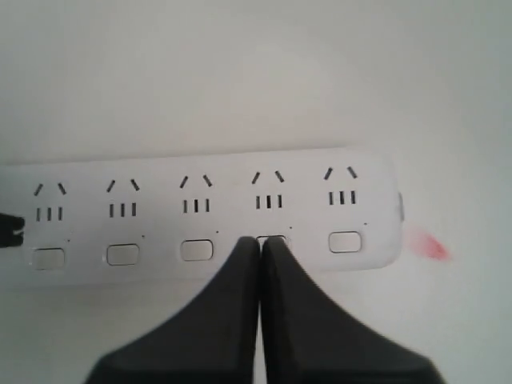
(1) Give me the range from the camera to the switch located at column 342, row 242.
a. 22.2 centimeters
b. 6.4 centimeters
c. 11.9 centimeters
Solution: a
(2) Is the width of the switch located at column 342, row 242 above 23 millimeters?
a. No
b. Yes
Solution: a
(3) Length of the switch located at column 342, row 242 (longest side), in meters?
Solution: 0.018 meters
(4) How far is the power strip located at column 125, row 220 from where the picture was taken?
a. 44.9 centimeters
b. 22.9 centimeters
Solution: b
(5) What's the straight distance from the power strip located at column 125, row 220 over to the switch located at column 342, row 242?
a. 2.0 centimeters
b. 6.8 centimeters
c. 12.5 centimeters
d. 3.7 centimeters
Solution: c
